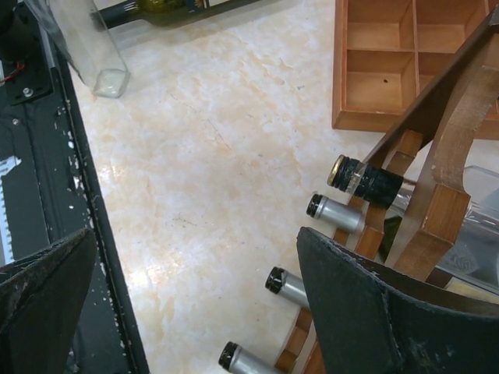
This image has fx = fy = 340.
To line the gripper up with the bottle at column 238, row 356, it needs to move 3.8 cm to the right.
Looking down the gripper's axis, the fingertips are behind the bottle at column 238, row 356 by 1.1 cm.
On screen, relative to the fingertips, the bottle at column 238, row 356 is lower.
